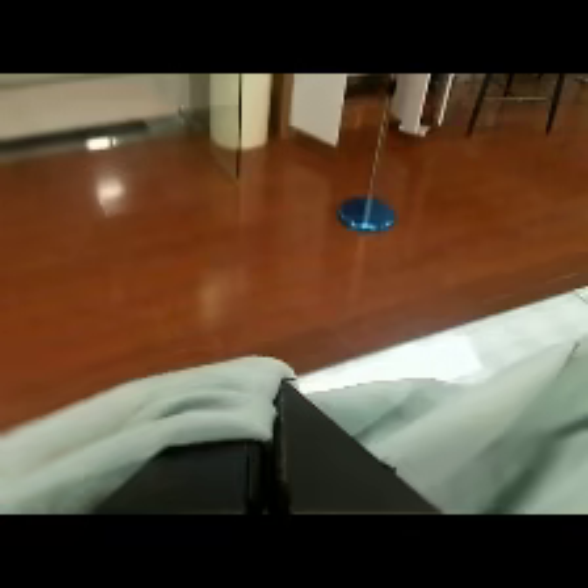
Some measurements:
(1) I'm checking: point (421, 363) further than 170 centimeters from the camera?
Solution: no
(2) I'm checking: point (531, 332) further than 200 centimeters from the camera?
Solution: no
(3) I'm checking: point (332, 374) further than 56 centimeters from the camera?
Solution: yes
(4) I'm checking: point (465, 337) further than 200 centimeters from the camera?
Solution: no
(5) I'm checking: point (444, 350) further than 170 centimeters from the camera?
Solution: no
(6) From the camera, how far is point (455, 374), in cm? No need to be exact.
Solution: about 93 centimeters
